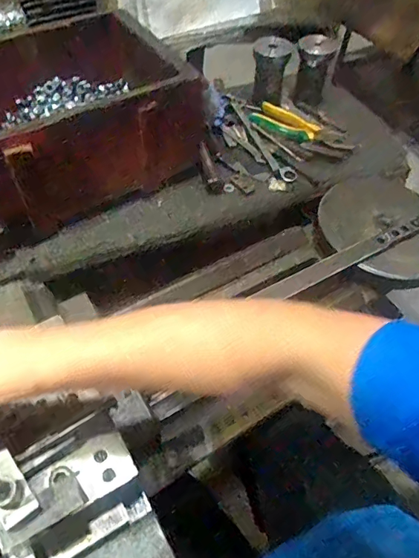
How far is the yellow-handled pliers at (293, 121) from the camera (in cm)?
79.4
